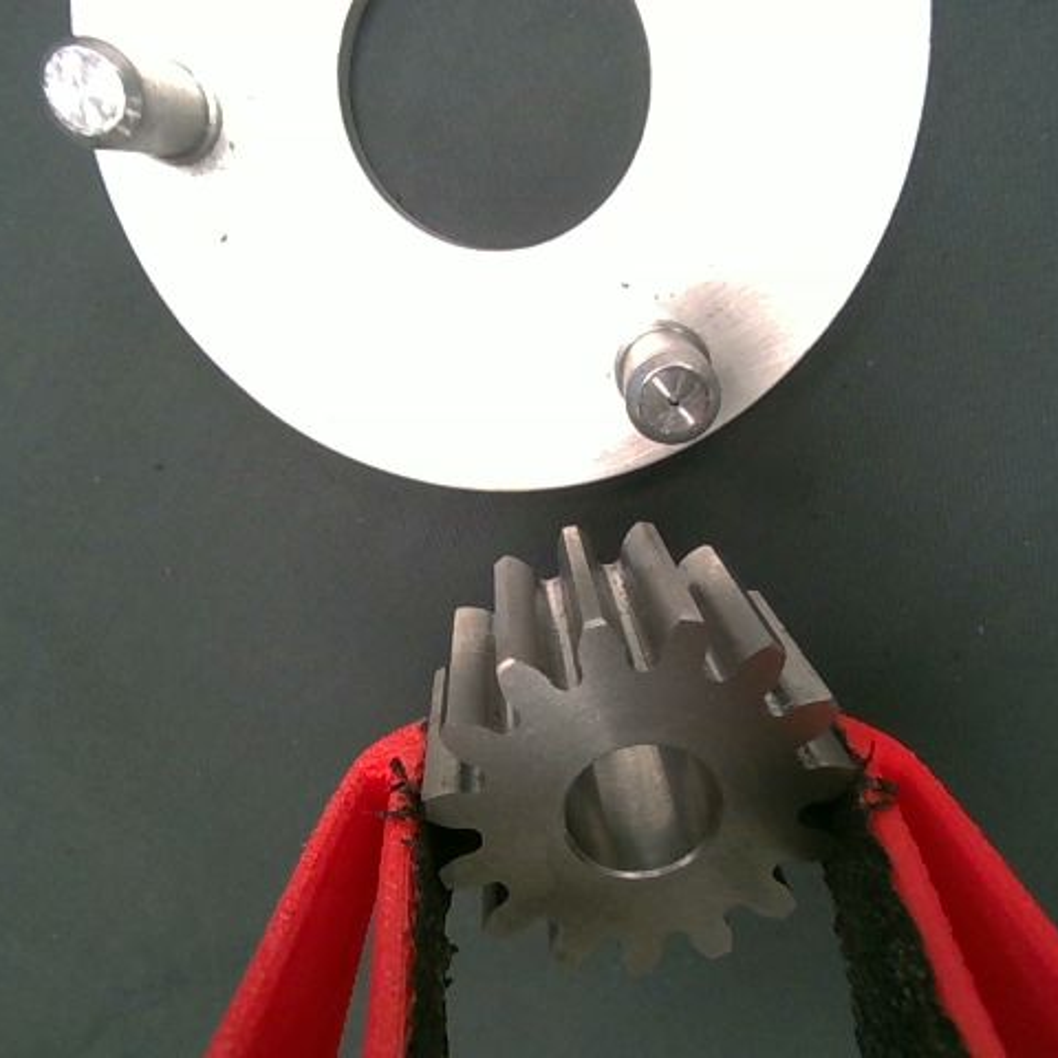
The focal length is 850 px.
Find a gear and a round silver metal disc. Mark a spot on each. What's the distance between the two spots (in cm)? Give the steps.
Gear: at (631, 739), depth ≈ 7.9 cm
Round silver metal disc: at (450, 364), depth ≈ 15.2 cm
Difference in the image plane ≈ 5.6 cm
Depth difference = 15.2 - 7.9 = 7.3 cm
Distance = √(difference in the image plane² + depth difference²) = √(5.6² + 7.3²) = 9.2 cm
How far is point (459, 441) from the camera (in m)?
0.156
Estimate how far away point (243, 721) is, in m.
0.190
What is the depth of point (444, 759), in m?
0.083
